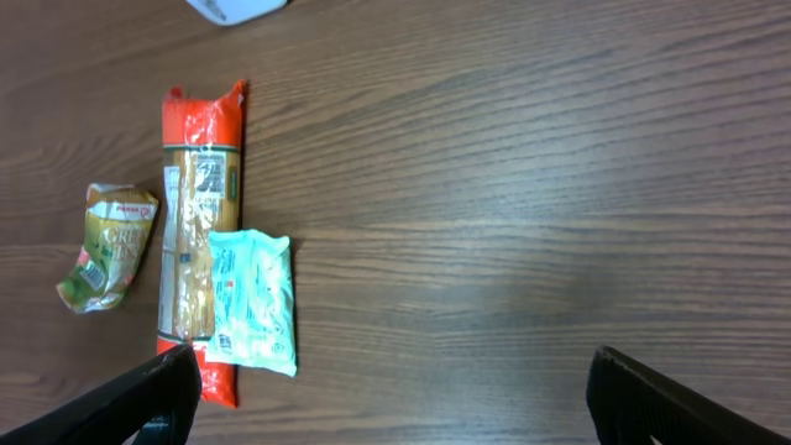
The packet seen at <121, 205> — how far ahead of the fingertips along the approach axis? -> about 29.5 cm
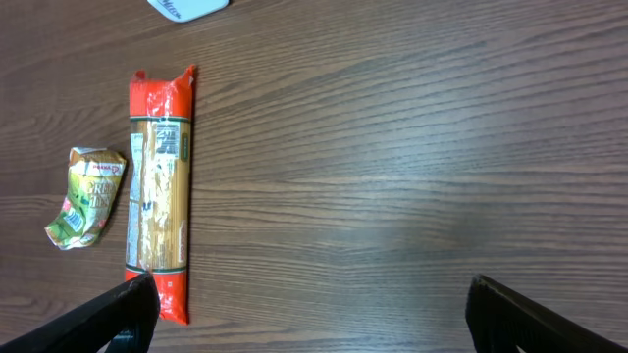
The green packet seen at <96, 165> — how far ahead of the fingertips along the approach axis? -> about 29.4 cm
